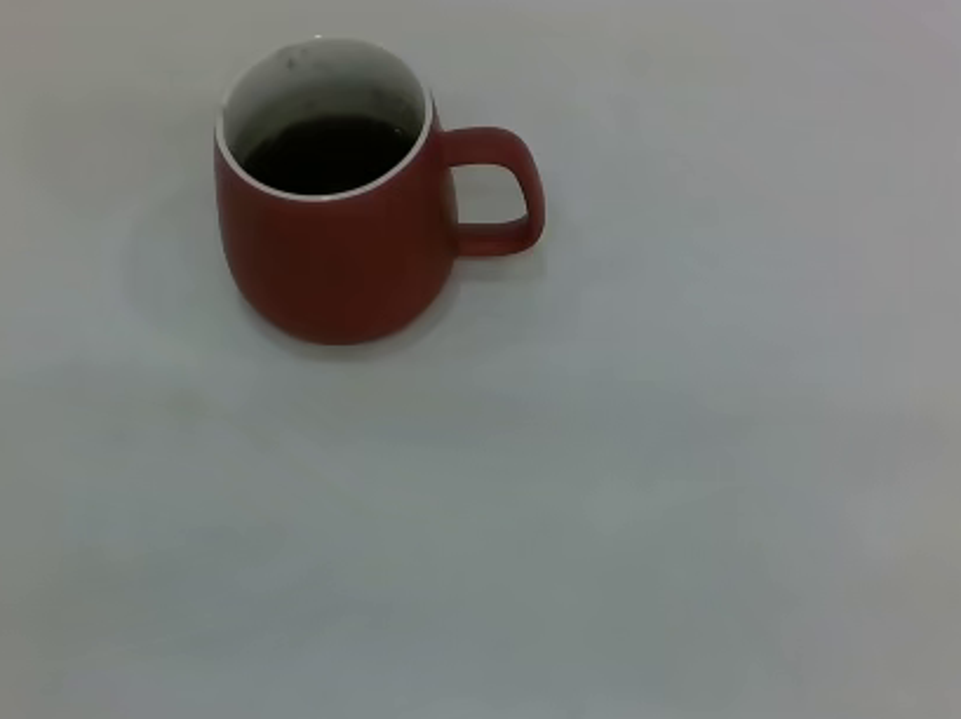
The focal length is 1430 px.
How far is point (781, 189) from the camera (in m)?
0.601
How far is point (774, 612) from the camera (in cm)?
51.1
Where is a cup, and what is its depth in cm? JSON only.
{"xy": [341, 264], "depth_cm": 53.0}
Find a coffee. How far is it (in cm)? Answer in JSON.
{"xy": [325, 153], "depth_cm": 56.5}
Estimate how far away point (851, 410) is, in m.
0.549
